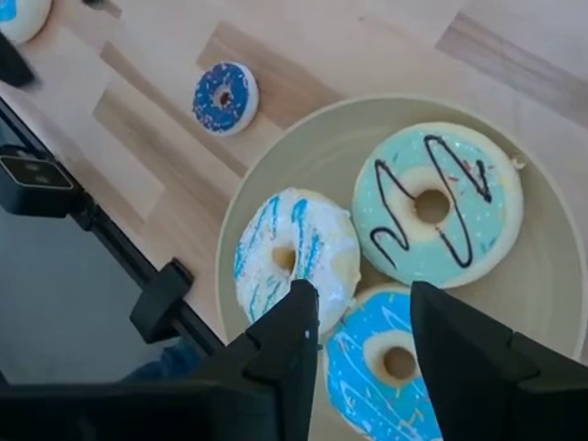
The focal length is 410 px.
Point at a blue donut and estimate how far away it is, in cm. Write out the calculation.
Position in the image: (227, 91)
Opposite edges: (224, 62), (224, 135)
Apparent span = 135 - 62 = 73 px
Real span ≈ 4.8 cm
Distance from the camera = focal length · real span / apparent span = 410 · 4.8 / 73 = 27.0 cm
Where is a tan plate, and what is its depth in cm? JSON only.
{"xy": [531, 293], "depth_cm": 19.4}
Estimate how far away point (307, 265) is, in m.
0.20
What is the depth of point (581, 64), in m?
0.20
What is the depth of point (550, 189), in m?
0.18
